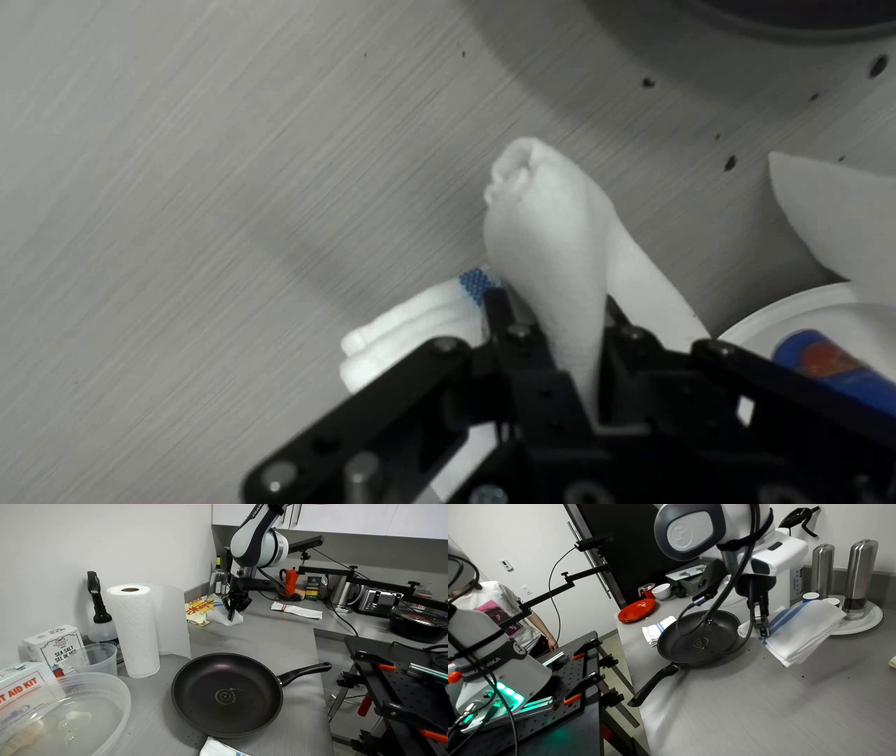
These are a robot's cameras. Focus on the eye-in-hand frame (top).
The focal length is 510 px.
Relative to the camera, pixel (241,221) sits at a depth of 11.5 in.
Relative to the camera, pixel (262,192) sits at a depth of 11.3 in.
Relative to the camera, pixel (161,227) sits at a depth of 11.4 in.
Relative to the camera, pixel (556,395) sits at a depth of 3.8 in.
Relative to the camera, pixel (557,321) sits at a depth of 5.5 in.
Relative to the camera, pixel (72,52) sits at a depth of 9.9 in.
